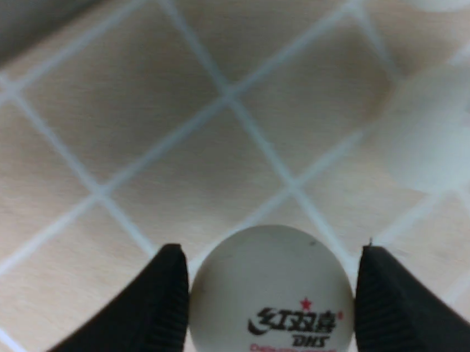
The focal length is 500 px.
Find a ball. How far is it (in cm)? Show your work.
Location: (270, 291)
Edge pixels: (192, 288), (351, 288)
Apparent size = 351 - 192 = 159 px
Physical size ≈ 3.4 cm
Distance from the camera = focal length × physical size / apparent size = 500 × 3.4 / 159 = 10.7 cm
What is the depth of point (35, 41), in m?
0.134
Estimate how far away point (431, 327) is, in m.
0.081
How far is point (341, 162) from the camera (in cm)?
16.3
